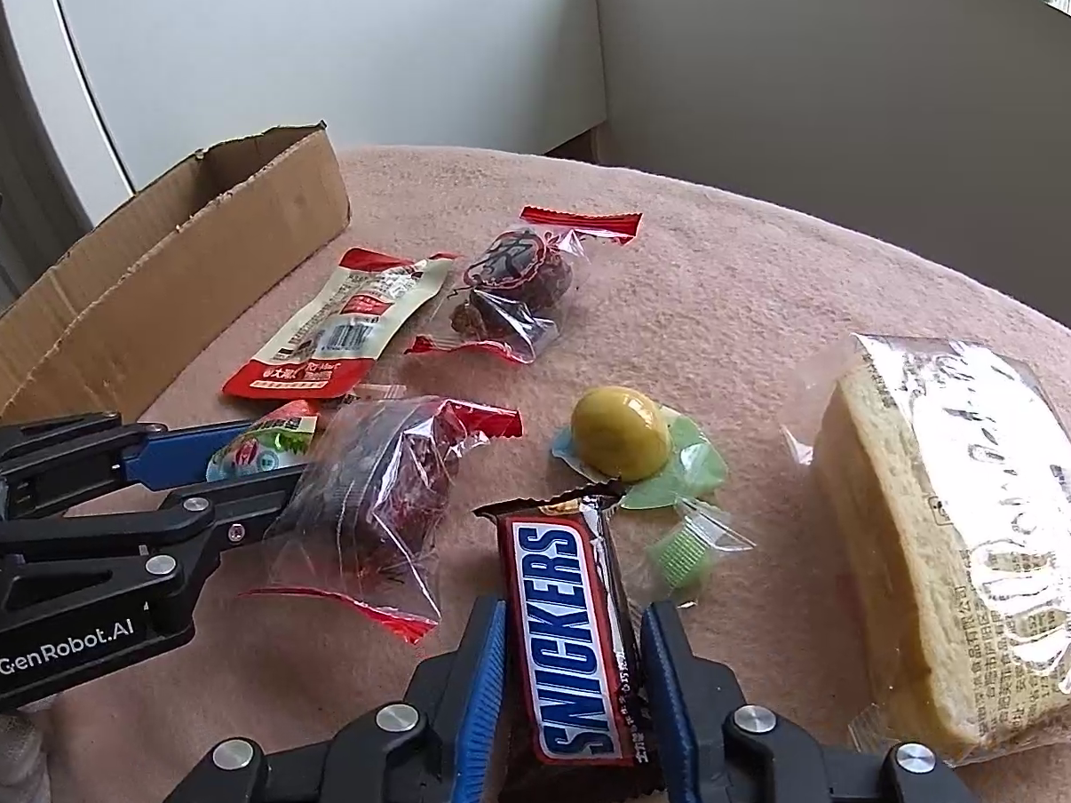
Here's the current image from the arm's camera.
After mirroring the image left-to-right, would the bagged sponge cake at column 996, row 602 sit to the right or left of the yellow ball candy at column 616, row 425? left
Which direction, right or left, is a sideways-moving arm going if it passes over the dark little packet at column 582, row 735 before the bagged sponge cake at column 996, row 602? right
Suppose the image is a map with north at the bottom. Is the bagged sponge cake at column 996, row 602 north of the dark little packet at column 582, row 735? no
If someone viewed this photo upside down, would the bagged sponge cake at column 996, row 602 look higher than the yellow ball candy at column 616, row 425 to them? yes
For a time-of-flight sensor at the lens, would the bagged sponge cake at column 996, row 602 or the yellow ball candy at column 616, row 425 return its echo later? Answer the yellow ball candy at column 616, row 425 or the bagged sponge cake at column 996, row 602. the yellow ball candy
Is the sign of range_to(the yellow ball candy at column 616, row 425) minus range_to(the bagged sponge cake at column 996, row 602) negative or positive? positive
